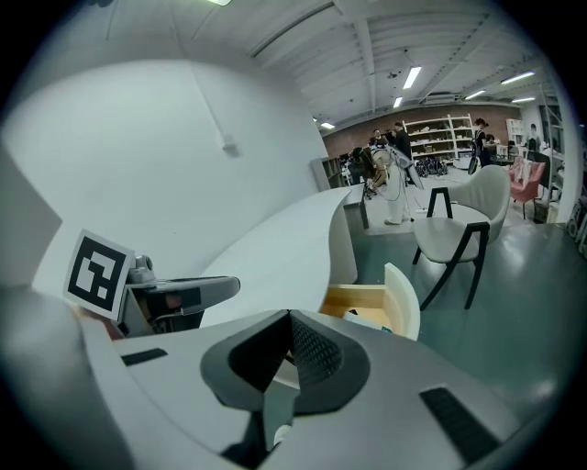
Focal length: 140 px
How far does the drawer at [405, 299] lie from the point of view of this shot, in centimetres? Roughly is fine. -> 23 cm.
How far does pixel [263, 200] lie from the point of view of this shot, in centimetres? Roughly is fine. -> 97 cm.
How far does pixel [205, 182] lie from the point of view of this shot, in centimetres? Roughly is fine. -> 65 cm.
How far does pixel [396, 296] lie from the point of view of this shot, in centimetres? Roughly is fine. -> 28 cm.
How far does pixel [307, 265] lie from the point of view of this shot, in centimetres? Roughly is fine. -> 34 cm.
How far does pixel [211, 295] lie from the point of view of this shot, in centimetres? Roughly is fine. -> 15 cm.
